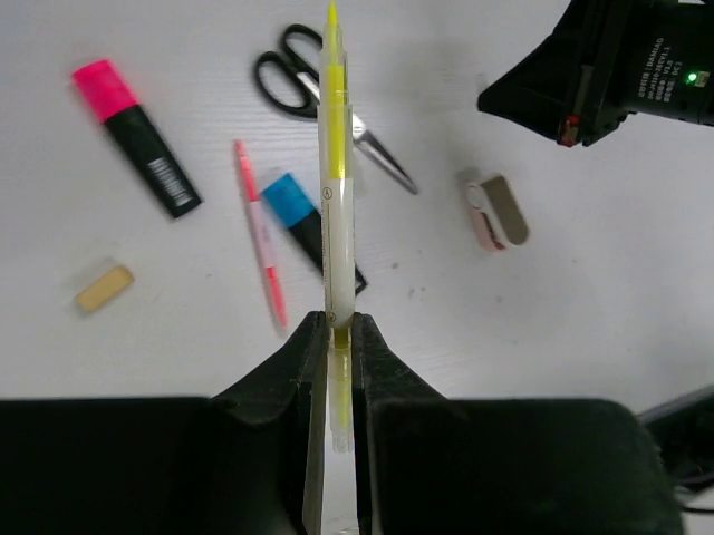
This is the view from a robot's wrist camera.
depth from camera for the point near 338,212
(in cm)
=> 13
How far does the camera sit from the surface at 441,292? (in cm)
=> 38
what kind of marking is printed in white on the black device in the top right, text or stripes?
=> text
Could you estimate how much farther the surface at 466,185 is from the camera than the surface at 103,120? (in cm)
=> 10
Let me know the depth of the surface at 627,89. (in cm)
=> 24
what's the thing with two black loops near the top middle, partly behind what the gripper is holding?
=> a pair of scissors
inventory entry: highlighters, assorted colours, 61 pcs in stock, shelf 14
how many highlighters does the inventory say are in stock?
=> there are 61 pcs in stock.
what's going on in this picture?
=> a black gripper holds a yellow and white double-ended pen upright over a white table with scissors, highlighters, a thin pink pen and a few small items scattered on it.
